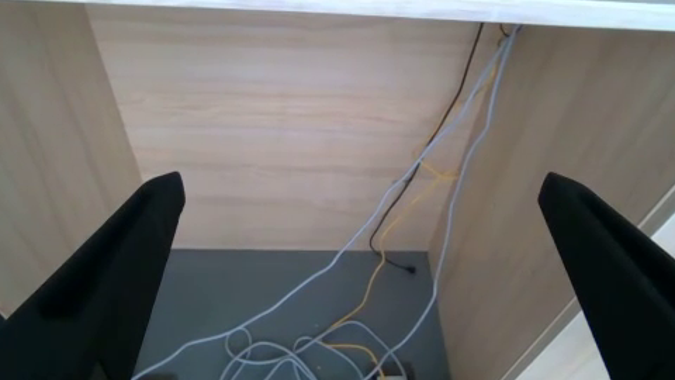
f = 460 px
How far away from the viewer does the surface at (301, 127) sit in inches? 40.2 inches.
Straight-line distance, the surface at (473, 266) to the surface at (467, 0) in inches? 32.8 inches.
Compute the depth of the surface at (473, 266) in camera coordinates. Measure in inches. 40.1 inches.
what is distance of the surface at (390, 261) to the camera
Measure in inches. 52.1 inches.
